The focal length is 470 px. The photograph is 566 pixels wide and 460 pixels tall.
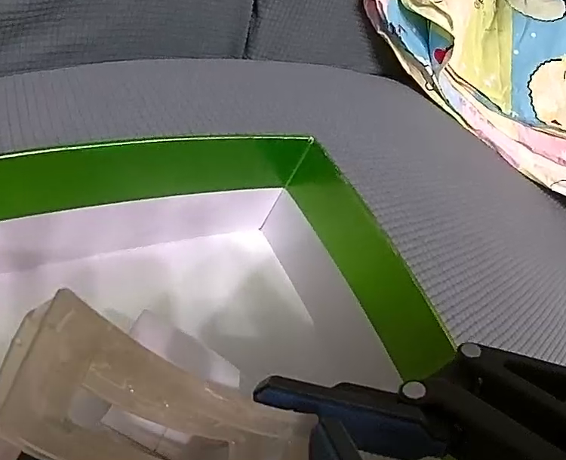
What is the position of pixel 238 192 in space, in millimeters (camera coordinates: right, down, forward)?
(-21, -19, 228)

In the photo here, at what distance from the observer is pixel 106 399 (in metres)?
0.091

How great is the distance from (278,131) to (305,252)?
0.506 feet

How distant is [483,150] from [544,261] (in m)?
0.190

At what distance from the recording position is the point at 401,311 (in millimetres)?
192

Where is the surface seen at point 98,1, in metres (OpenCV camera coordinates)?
(-0.145, -0.205, 0.343)

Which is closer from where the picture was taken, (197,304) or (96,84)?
(197,304)

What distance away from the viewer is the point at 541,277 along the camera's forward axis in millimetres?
428

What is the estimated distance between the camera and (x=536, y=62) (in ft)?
2.129

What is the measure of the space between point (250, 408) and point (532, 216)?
21.11 inches

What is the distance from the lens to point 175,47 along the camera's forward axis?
42.3 cm

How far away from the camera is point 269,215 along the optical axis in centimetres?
25.5

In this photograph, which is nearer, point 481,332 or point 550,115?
point 481,332

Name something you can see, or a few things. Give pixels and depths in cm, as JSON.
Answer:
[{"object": "green-rimmed box", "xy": [13, 160], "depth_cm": 14.1}, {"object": "folded cartoon-print cloth", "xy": [526, 44], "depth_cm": 65.4}]

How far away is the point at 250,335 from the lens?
0.711 ft

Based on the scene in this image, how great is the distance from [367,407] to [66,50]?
1.228ft

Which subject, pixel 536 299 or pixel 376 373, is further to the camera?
pixel 536 299

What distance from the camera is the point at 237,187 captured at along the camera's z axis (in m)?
0.224
